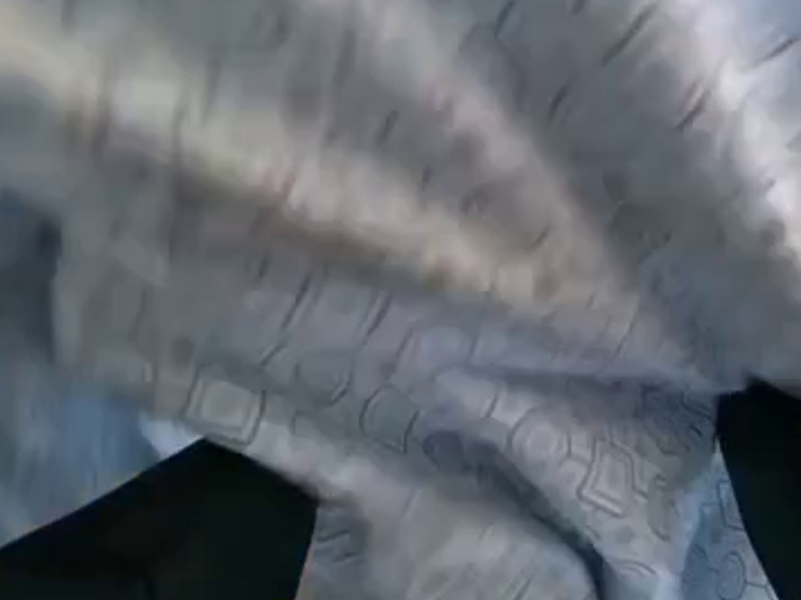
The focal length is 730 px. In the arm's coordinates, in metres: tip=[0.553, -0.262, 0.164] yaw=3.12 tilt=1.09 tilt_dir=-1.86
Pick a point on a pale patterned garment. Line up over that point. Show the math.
Pale patterned garment: pixel (524, 456)
Going straight down, the gripper lands at: (532, 424)
Error right in the image ≈ -0.009 m
Error up in the image ≈ -0.012 m
Image right, in the arm's axes = (cos(yaw), sin(yaw)) = (cos(3.12), sin(3.12)) = (-1.000, 0.022)
Image up, in the arm's axes = (-sin(yaw), cos(yaw)) = (-0.022, -1.000)
Move = error right × image right + error up × image up = -0.009 × (-1.000, 0.022) + (-0.012) × (-0.022, -1.000) = (0.009, 0.012) m
New position = tip + move = (0.553, -0.262) + (0.009, 0.012) = (0.562, -0.250) m
Length of the move = √(0.009² + 0.012²) = 0.015 m
Lined up before moving (within 0.02 m)? 0.015 < 0.02, so yes
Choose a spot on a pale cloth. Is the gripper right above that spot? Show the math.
Pale cloth: pixel (481, 233)
Going straight down, the gripper lands at: (532, 424)
Error right in the image ≈ -0.025 m
Error up in the image ≈ 0.000 m
Image right, in the arm's axes = (cos(yaw), sin(yaw)) = (cos(3.12), sin(3.12)) = (-1.000, 0.022)
Image up, in the arm's axes = (-sin(yaw), cos(yaw)) = (-0.022, -1.000)
Move = error right × image right + error up × image up = -0.025 × (-1.000, 0.022) + 0.000 × (-0.022, -1.000) = (0.025, -0.001) m
New position = tip + move = (0.553, -0.262) + (0.025, -0.001) = (0.578, -0.263) m
Length of the move = √(0.025² + (-0.001)²) = 0.025 m
Lined up (within 0.02 m)? 0.025 ≥ 0.02, so no
